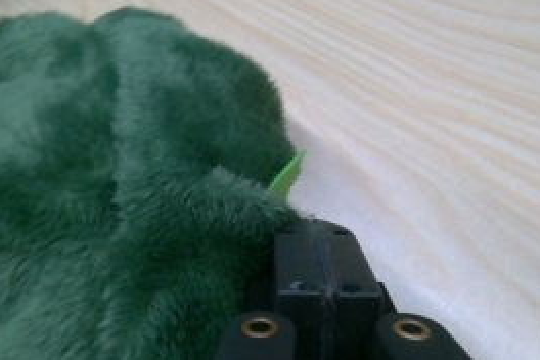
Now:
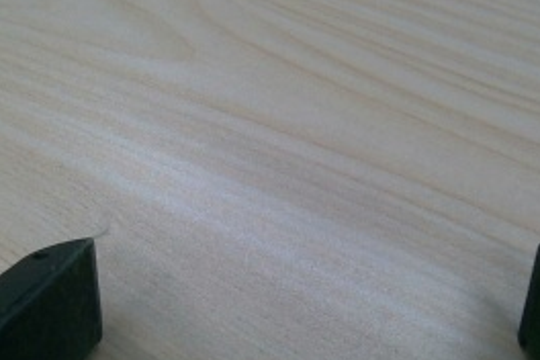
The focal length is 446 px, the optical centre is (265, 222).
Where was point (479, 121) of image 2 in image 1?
out of view
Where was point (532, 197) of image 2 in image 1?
out of view
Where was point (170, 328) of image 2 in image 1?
out of view
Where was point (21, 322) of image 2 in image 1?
on the gripper
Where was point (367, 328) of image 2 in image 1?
out of view
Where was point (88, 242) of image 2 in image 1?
on the gripper
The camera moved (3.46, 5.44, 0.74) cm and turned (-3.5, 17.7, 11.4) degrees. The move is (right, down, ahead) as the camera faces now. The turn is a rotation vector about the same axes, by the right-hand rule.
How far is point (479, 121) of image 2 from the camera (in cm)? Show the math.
Match in image 1: out of view, so can't triangulate
Depth by eye ≈ 12.5 cm
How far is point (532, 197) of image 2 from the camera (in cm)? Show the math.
Match in image 1: out of view, so can't triangulate
Depth by eye ≈ 11.4 cm
